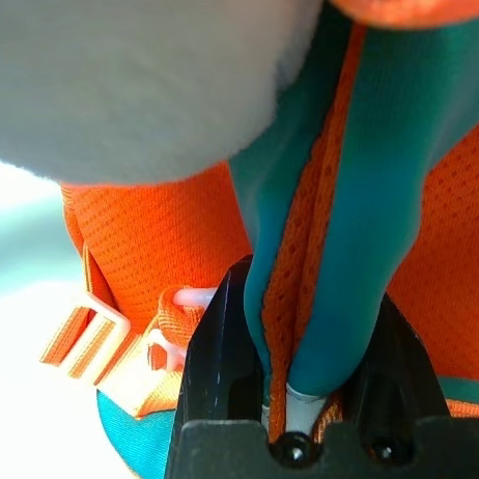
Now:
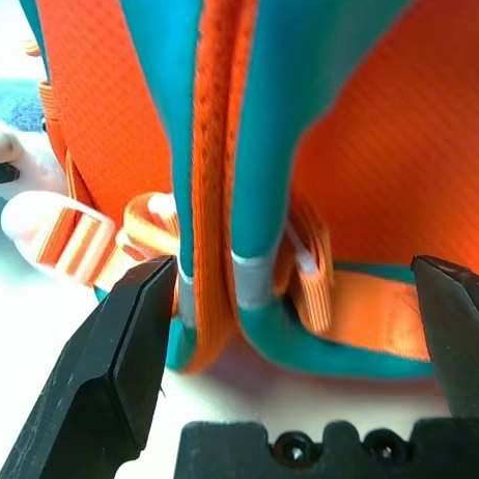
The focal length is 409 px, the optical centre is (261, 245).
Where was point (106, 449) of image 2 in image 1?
on the gripper
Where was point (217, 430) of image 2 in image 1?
on the gripper
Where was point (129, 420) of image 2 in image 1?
on the gripper
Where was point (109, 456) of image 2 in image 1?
on the gripper
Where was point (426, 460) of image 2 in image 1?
on the gripper
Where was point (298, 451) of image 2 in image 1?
on the gripper
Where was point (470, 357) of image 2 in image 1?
on the gripper
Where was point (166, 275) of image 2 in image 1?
on the gripper
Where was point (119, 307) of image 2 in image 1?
on the gripper
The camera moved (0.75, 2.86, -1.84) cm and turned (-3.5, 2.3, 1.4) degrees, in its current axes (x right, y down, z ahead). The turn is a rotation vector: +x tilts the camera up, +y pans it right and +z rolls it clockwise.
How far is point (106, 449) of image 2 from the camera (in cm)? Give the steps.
Same point in image 1: it moves with the camera, so can't triangulate
Depth by eye: about 8.2 cm
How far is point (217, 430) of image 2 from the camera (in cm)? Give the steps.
Same point in image 1: it moves with the camera, so can't triangulate
Depth by eye: about 6.3 cm
